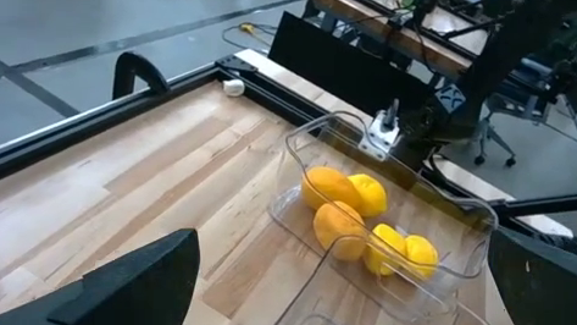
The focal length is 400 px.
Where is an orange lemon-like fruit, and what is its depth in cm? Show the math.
Position in the image: (373, 207)
Endpoints: (363, 173), (376, 215)
Span in pixels = √((376 − 363)² + (215 − 173)²) = 44 px
Real span ≈ 6.1 cm
Depth = focal length × real span ÷ span in pixels = 400 × 6.1 ÷ 44 = 55.5 cm
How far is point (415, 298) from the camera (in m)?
0.485
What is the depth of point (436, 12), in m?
1.757
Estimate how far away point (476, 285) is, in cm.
54.9
